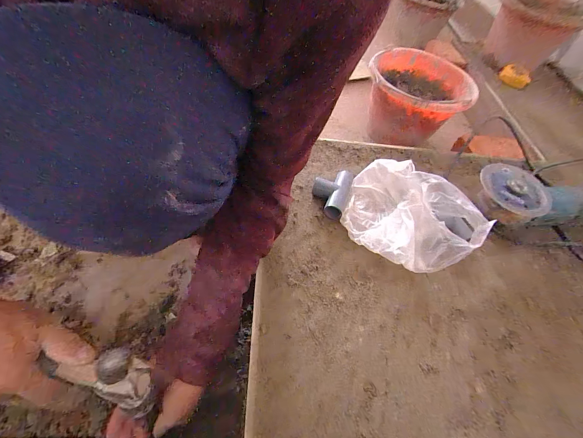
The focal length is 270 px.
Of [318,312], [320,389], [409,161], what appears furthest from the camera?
[409,161]

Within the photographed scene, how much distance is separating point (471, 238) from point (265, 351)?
289 mm

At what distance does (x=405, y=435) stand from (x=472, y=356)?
12.5 centimetres

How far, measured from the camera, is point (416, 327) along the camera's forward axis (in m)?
0.330

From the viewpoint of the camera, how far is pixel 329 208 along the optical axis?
1.334ft

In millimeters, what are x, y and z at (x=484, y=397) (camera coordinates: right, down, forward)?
(213, 197, 293)

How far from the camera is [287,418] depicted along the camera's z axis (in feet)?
0.869

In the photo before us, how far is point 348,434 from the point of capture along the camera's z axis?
262mm

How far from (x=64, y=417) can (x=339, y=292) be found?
403 millimetres

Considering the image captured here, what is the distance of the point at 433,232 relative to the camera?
1.184ft

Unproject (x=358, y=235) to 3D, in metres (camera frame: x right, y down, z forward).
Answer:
(0.096, 0.024, 0.379)

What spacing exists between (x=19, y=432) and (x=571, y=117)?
3.931 ft

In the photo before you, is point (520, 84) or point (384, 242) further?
point (520, 84)

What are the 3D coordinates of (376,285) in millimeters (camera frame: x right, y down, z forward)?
(115, 90, 357)

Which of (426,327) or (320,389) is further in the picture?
(426,327)

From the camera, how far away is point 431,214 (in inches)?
14.44

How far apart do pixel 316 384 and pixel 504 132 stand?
635mm

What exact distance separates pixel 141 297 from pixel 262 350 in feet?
0.731

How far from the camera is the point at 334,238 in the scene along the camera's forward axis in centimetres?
38.8

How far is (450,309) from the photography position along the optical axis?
1.137 feet

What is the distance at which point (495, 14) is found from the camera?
2.492 feet

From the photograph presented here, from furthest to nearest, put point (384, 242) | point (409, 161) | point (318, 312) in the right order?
1. point (409, 161)
2. point (384, 242)
3. point (318, 312)

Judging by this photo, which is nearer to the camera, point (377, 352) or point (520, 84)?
point (377, 352)
